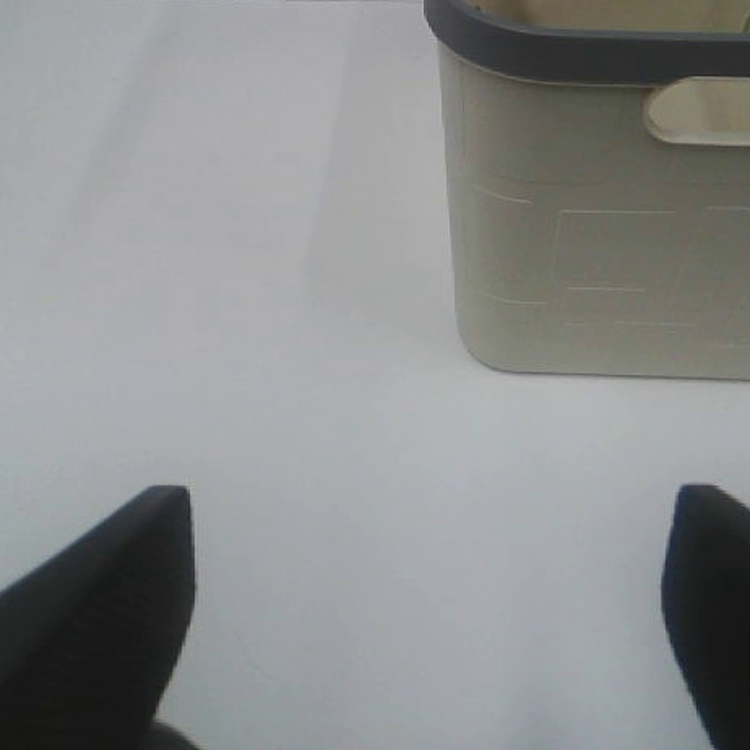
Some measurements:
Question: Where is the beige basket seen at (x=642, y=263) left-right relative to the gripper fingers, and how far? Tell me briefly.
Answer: About 98 millimetres right.

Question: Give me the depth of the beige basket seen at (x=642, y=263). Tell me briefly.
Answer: It's roughly 355 millimetres from the lens.

